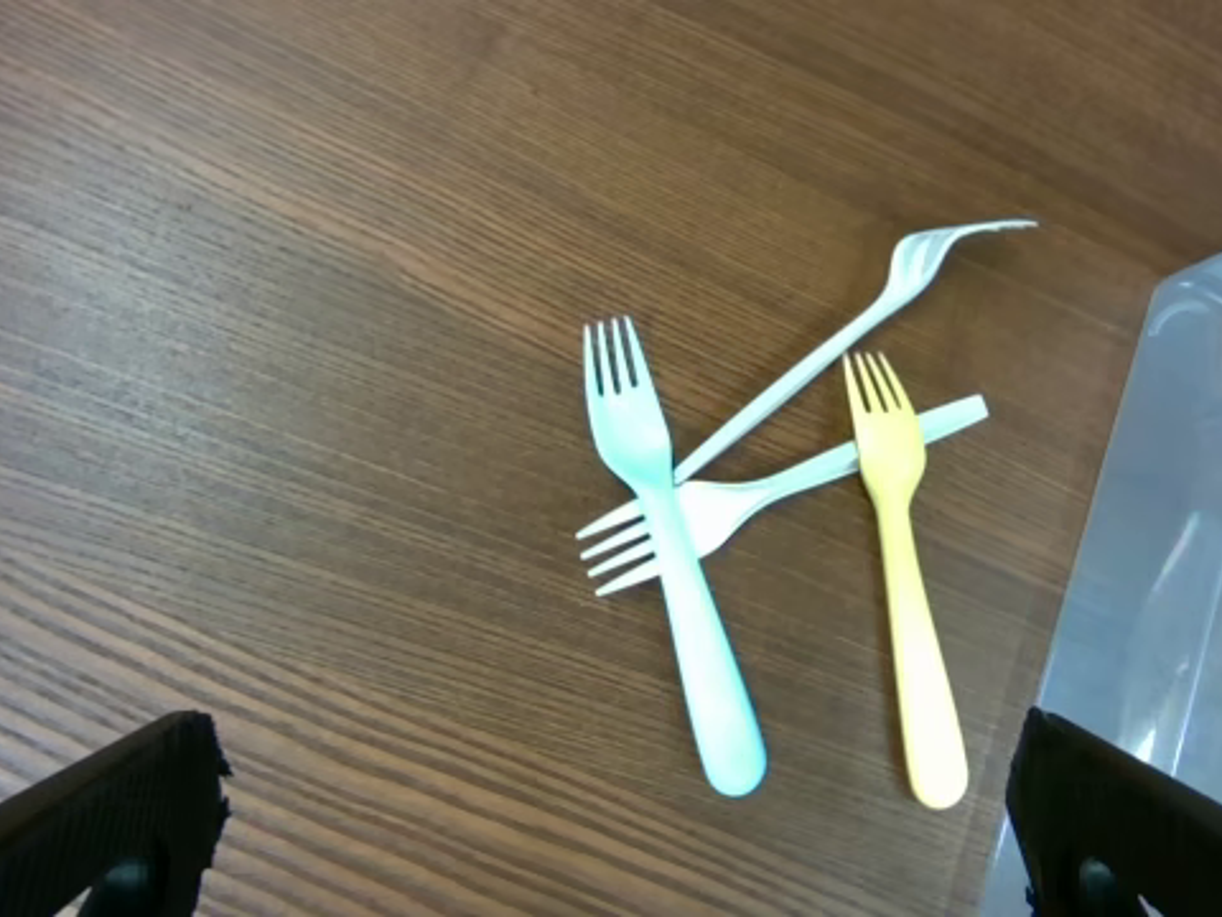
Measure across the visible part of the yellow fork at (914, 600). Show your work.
Physical size: about 15.7 cm
Edge pixels: (875, 356), (947, 806)
Size in pixels = sqrt((947 - 875)^2 + (806 - 356)^2) = 456 px
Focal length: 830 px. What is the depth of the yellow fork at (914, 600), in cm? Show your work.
Depth = focal length * physical size / size in pixels = 830 * 15.7 / 456 = 28.6 cm
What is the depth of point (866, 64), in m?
0.316
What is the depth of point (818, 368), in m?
0.291
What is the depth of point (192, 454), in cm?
24.6
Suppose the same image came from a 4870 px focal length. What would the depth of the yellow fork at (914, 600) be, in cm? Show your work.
Depth = focal length * physical size / size in pixels = 4870 * 15.7 / 456 = 167.7 cm
